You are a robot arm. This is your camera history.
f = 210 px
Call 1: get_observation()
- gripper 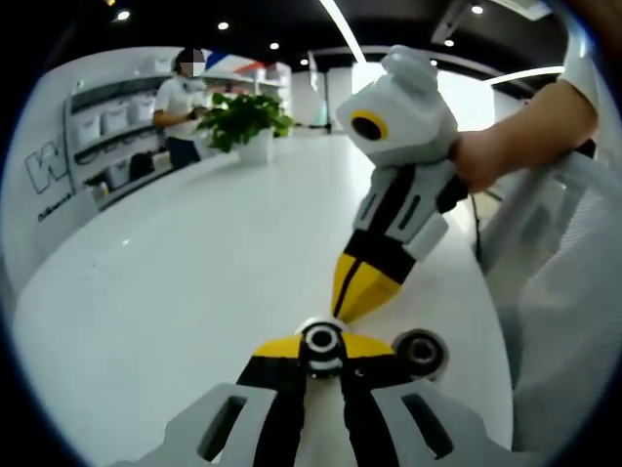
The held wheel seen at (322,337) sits 12.1 cm from the camera.
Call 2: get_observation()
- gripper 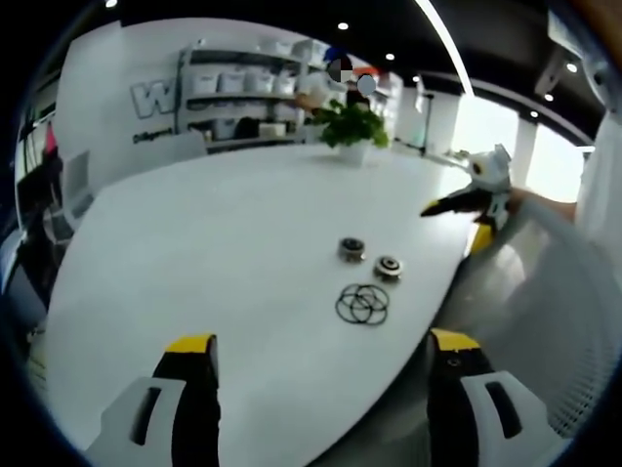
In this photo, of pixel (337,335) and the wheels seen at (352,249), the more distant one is the wheels seen at (352,249).
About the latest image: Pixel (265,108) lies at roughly 254.7 cm from the camera.
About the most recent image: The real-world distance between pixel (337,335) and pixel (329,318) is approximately 2.4 cm.
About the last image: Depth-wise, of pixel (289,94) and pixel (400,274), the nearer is pixel (400,274).
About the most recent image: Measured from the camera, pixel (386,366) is 16.1 cm away.
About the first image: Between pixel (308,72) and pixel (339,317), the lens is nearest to pixel (339,317).
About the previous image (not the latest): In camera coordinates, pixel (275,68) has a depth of 315.7 cm.
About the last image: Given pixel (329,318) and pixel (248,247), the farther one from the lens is pixel (248,247).
